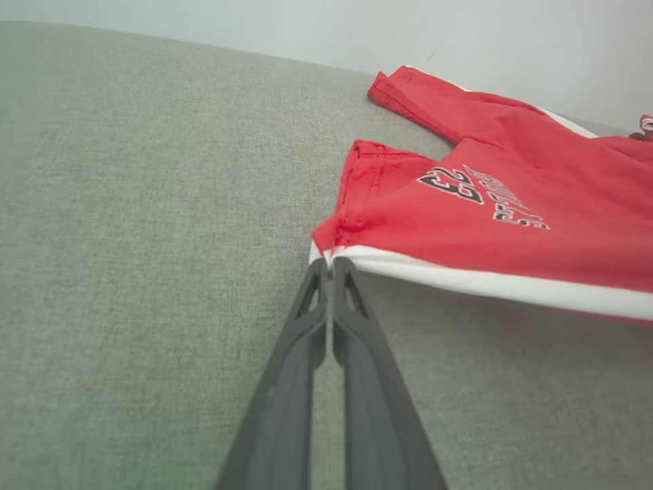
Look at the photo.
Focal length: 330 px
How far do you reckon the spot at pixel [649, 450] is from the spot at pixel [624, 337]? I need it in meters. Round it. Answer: About 0.06 m
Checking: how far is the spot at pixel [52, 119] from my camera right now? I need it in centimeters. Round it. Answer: About 19 cm
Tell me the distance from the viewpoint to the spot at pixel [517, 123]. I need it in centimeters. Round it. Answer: About 27 cm
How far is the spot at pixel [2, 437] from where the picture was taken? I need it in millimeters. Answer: About 97 mm
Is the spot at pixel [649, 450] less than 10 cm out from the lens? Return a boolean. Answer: False
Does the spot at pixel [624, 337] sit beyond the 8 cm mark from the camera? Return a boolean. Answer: True
